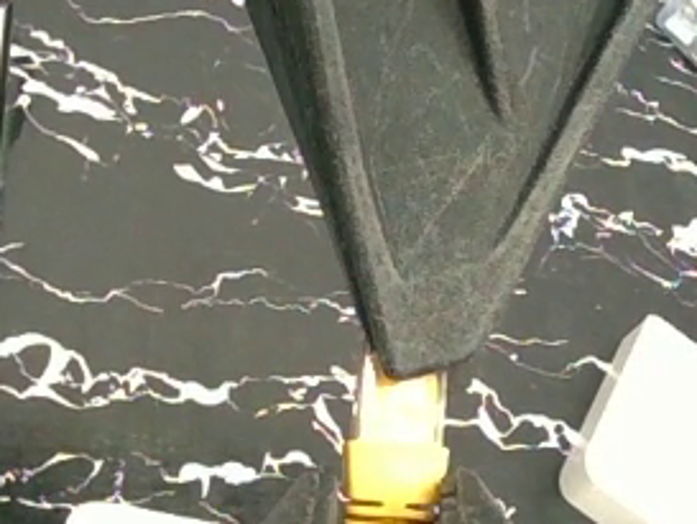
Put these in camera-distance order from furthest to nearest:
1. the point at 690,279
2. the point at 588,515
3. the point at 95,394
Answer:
the point at 690,279 → the point at 588,515 → the point at 95,394

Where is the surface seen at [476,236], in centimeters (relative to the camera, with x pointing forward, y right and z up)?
(14.3, 1.6, 0.3)

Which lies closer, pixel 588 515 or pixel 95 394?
pixel 95 394

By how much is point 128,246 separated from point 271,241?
0.063 m

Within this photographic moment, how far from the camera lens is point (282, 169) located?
50.2 cm

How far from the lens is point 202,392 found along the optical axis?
424mm

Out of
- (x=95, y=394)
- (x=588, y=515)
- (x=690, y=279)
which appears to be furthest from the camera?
(x=690, y=279)

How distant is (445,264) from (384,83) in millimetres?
24

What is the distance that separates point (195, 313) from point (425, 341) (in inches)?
12.24

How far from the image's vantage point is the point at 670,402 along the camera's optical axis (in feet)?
1.577

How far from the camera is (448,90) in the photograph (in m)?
0.145

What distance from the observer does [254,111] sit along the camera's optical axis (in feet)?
1.693

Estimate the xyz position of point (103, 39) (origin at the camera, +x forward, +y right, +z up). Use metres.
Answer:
(0.505, -0.108, 0.097)

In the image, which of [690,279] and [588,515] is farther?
[690,279]

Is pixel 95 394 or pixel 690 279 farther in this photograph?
pixel 690 279

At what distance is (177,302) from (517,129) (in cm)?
31.3

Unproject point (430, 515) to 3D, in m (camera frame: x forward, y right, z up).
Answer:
(0.134, 0.010, -0.031)

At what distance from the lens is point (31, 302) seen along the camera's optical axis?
41.8 centimetres

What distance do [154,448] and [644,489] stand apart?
7.90 inches

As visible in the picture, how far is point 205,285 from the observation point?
17.80 inches

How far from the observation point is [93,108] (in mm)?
482

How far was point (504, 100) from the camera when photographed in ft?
0.474

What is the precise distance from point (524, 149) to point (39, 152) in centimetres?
34.8
